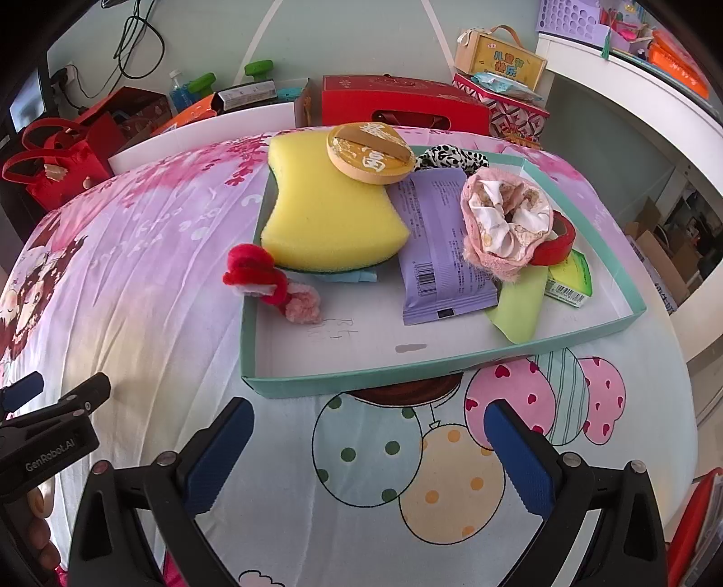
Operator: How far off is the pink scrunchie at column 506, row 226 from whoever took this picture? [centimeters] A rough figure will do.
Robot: 14
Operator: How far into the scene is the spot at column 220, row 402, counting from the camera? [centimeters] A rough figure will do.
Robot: 13
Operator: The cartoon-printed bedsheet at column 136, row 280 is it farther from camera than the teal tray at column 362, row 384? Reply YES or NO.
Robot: YES
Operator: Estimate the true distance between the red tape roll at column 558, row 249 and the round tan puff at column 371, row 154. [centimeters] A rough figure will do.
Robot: 13
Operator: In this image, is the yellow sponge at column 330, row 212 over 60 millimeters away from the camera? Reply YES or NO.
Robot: YES
